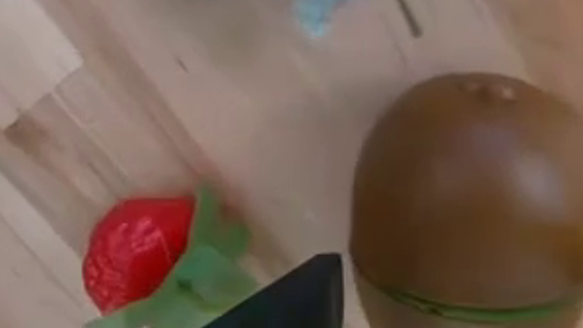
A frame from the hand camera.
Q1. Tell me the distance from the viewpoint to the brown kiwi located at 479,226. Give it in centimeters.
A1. 10.4

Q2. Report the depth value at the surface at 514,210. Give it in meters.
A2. 0.102

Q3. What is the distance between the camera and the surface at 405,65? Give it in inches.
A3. 5.6

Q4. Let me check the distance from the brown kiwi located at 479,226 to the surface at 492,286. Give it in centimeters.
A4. 1.1

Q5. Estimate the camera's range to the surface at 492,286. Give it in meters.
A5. 0.105

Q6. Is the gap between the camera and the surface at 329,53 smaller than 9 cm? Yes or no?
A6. no

